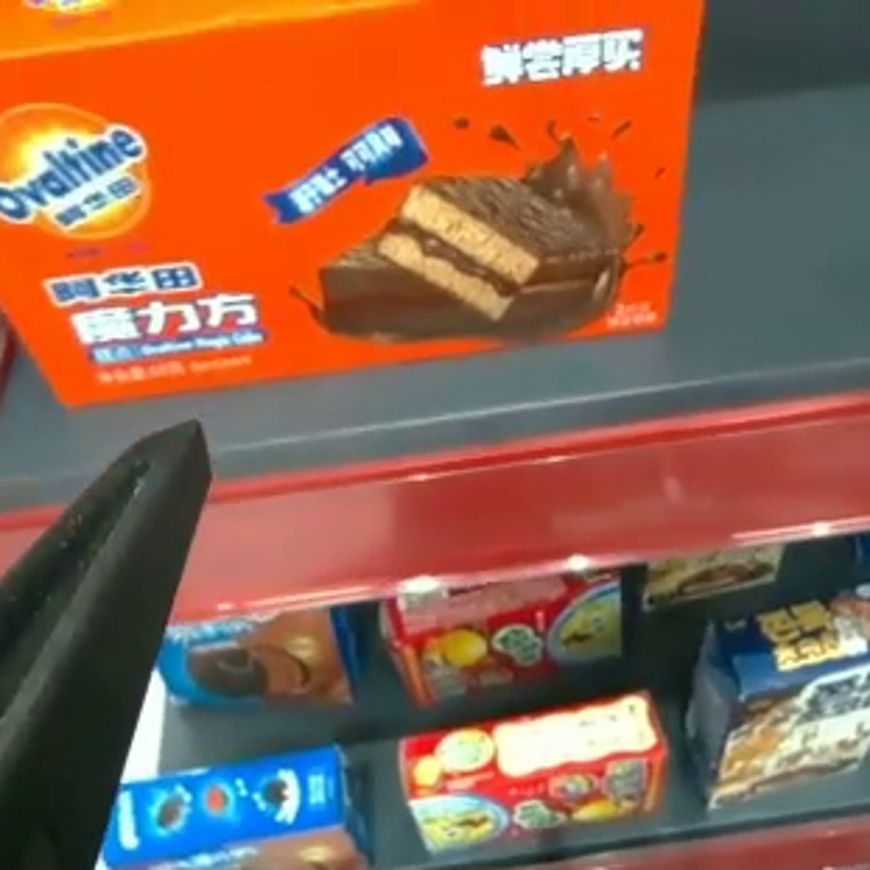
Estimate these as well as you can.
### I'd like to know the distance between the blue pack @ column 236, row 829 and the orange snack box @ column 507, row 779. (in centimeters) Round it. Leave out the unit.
15

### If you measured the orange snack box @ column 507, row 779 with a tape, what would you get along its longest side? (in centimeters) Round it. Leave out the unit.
14

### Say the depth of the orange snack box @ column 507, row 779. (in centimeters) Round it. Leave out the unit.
51

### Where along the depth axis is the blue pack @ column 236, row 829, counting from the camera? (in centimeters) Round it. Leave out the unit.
50

